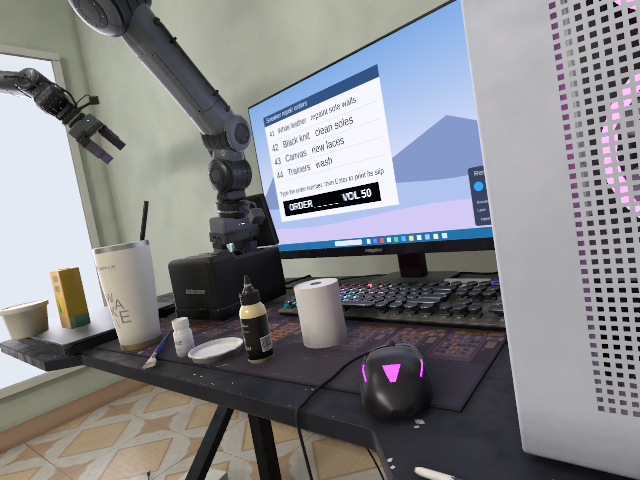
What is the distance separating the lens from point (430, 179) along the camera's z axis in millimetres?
640

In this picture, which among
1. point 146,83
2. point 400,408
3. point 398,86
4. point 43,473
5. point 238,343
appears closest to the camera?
point 400,408

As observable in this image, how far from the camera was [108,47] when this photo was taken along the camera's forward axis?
217.3 cm

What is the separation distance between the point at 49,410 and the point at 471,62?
8.527ft

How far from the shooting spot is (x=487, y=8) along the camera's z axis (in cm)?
22.7

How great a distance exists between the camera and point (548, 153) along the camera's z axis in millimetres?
220

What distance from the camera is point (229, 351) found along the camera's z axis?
1.764ft

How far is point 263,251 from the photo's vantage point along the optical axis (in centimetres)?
84.1

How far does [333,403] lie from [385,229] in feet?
1.307

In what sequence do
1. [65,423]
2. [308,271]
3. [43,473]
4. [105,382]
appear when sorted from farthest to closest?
[105,382] → [65,423] → [43,473] → [308,271]

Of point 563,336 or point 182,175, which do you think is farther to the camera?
point 182,175

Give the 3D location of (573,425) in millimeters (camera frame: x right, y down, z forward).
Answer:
(148, 108, 235)

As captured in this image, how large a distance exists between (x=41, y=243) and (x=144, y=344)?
1.904m

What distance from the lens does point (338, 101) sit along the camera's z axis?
74.4cm

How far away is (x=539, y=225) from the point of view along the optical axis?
22.9 cm

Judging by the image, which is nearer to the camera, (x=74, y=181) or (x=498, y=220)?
(x=498, y=220)

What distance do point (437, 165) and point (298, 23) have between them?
986mm

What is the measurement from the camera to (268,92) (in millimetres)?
1497

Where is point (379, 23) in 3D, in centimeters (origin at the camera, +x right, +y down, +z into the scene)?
(17.3, -63.0, 117.6)

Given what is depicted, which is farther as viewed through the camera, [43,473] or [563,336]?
[43,473]

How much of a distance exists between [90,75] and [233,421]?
2.085 m

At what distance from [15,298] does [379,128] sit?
85.37 inches

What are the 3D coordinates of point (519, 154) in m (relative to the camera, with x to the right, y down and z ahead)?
(0.113, -0.048, 0.229)
